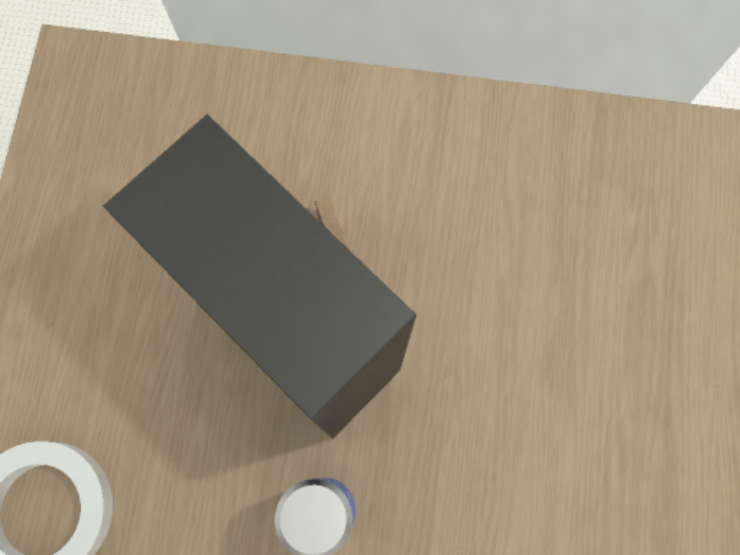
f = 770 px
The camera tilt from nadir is 14°.
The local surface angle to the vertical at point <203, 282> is 90°.
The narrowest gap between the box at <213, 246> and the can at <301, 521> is 1.3 inches.
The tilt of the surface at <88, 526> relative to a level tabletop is 0°.
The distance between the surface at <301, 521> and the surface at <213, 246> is 8.0 inches.
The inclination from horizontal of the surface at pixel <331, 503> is 1°.
